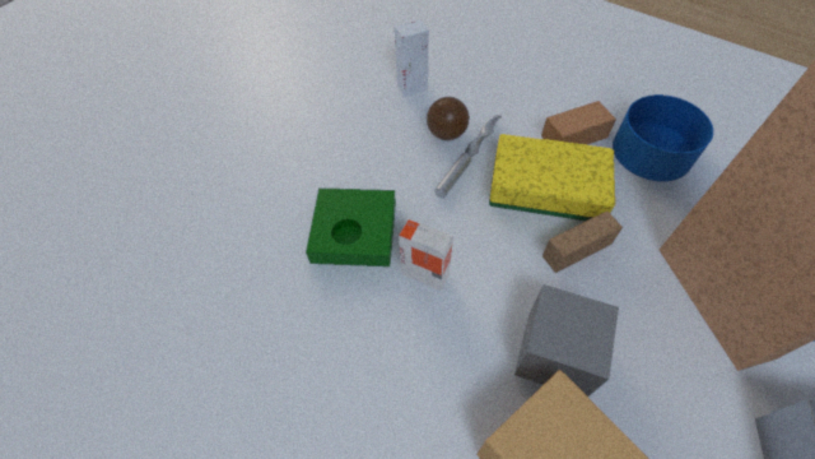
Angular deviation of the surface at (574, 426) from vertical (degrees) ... 90
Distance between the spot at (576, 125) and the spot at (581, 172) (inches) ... 2
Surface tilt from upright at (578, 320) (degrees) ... 90
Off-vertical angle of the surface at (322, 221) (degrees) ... 90
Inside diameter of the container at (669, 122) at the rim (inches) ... 3
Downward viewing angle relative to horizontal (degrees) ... 57
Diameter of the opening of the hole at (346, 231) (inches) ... 1
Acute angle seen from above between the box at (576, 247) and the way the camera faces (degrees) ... 65
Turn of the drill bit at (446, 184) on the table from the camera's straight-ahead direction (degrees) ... 35
